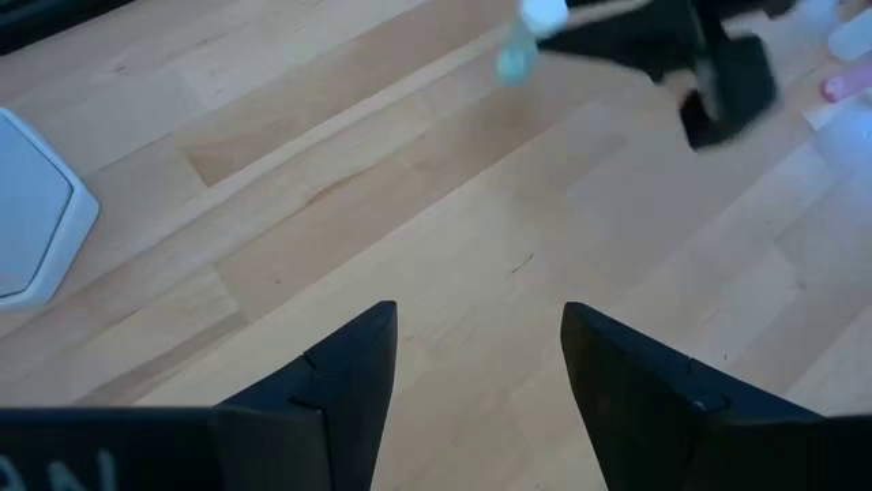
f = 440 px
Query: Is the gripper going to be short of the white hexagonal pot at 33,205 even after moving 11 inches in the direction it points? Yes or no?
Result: No
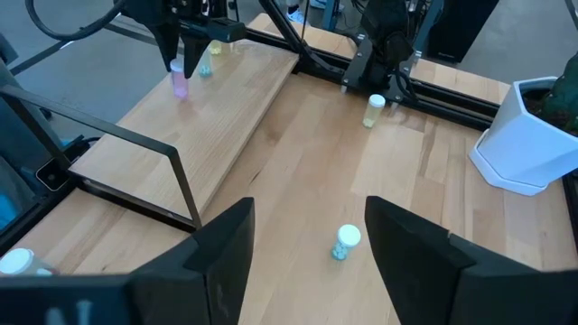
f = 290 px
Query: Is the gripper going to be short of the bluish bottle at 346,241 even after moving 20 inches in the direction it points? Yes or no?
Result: No
